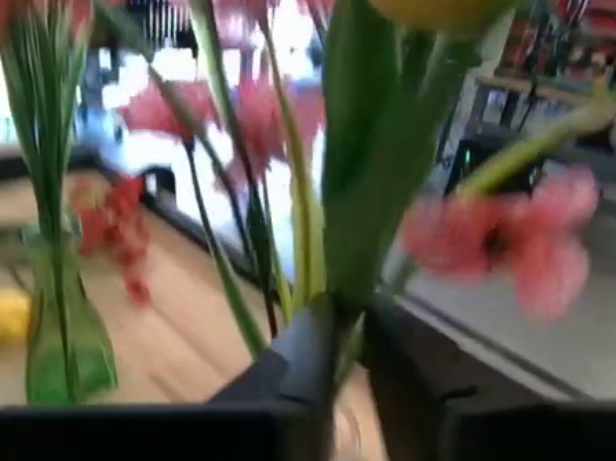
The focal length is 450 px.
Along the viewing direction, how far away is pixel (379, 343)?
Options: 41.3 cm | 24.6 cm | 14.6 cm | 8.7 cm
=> 8.7 cm
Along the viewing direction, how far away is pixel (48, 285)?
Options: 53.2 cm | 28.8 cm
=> 28.8 cm
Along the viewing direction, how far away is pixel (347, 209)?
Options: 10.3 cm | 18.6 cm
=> 10.3 cm
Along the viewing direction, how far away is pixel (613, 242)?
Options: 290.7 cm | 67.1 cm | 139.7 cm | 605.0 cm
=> 290.7 cm
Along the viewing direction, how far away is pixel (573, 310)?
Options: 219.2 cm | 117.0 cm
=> 219.2 cm
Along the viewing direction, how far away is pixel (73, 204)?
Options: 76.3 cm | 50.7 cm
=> 50.7 cm
